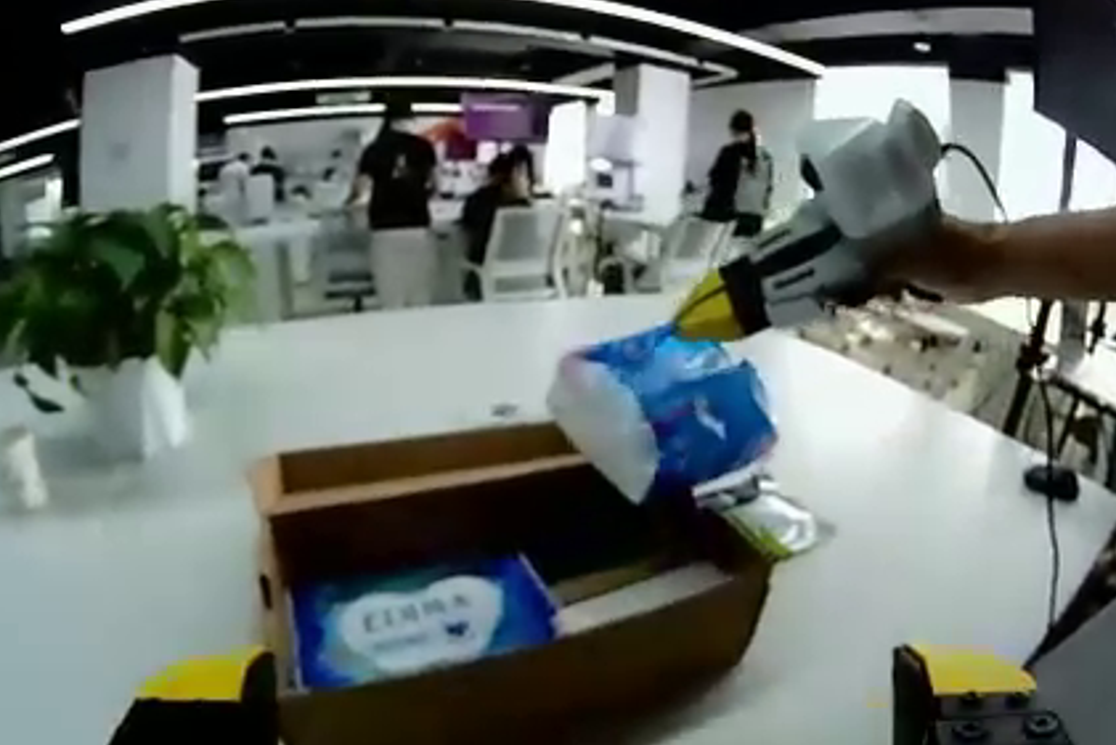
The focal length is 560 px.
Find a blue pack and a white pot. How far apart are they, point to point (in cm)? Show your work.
Blue pack: at (666, 412), depth ≈ 30.9 cm
White pot: at (136, 399), depth ≈ 48.6 cm
Gap across the image ≈ 55.7 cm
Depth gap = 48.6 - 30.9 = 17.7 cm
Straight-line distance = sqrt(gap across the image^2 + depth gap^2) = sqrt(55.7^2 + 17.7^2) = 58.4 cm
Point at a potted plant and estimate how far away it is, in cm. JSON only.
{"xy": [131, 316], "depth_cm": 43.6}
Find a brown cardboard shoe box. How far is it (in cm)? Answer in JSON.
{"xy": [420, 502], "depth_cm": 36.7}
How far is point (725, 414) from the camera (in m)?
0.319
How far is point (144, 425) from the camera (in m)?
0.504
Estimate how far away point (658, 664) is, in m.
0.309
